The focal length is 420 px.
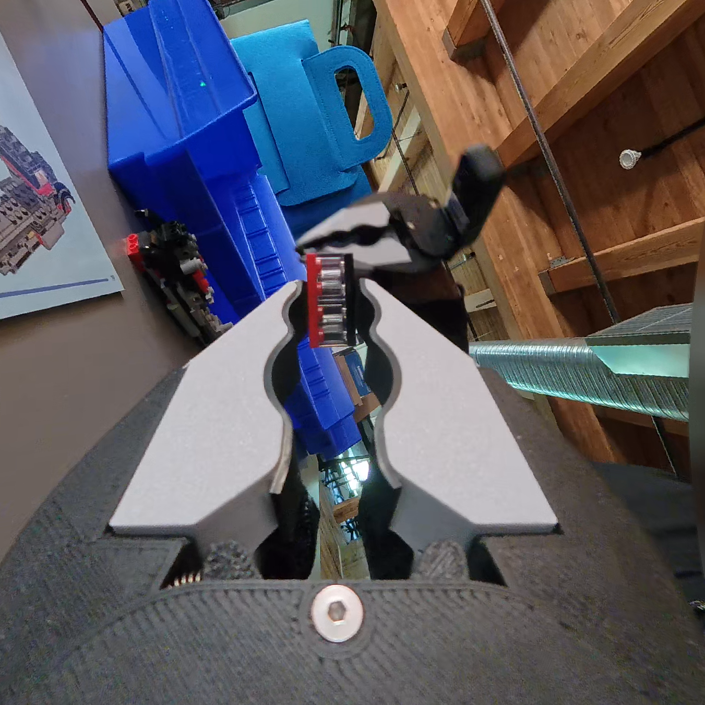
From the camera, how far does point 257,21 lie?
467.5cm

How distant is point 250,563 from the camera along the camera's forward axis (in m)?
0.06

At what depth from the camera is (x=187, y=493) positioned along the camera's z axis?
0.225 feet

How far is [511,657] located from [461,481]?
0.085 feet

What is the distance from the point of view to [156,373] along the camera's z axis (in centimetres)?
20.7

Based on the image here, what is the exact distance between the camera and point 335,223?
0.37 m

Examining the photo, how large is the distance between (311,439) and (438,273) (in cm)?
31.6

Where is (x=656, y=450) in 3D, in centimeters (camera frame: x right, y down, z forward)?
(266.5, 83.0, 388.3)

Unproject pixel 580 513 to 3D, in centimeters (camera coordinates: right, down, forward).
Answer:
(3.5, 2.5, 6.9)

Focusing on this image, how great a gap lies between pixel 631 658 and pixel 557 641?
0.41 inches

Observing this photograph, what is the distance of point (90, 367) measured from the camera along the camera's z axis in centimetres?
14.9

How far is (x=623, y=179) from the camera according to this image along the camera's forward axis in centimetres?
303.1

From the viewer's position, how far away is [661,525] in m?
0.32

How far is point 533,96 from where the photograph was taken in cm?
349.7

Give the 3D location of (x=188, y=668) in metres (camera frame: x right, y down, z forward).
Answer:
(-0.018, 0.034, 0.047)

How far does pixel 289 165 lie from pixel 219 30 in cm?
32.6

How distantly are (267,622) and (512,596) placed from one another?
1.18 inches

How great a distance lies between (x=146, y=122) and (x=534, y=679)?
0.33 meters
